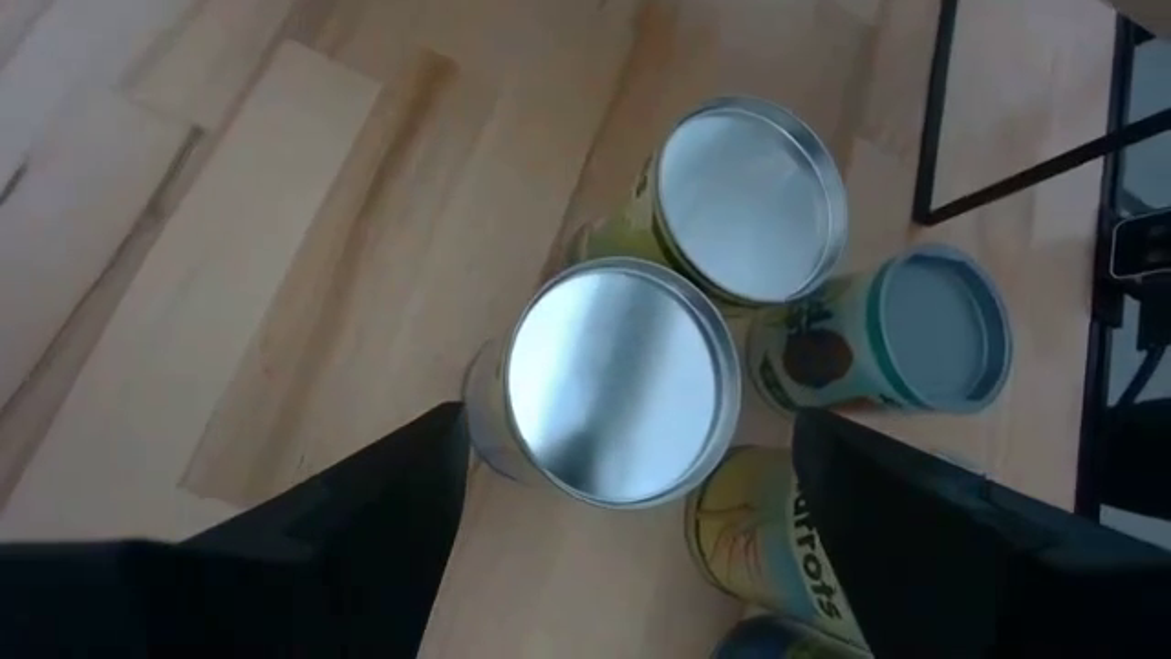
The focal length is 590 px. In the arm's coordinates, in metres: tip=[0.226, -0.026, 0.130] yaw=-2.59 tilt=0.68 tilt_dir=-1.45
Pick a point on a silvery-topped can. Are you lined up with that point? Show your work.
Silvery-topped can: at (623, 381)
Going straight down, the gripper lands at: (572, 453)
Offset right in the image: about 0.014 m
Offset up in the image: about 0.019 m
Image right, in the arm's axes = (cos(yaw), sin(yaw)) = (cos(-2.59), sin(-2.59)) = (-0.852, -0.524)
Image up, in the arm's axes = (-sin(yaw), cos(yaw)) = (0.524, -0.852)
Move = offset right * image right + offset up * image up = 0.014 * (-0.852, -0.524) + 0.019 * (0.524, -0.852) = (-0.002, -0.024) m
New position = tip + move = (0.226, -0.026) + (-0.002, -0.024) = (0.224, -0.050) m
Distance to move = sqrt((-0.002)^2 + (-0.024)^2) = 0.024 m
Lined up (within 0.02 m)? 0.024 >= 0.02, so no
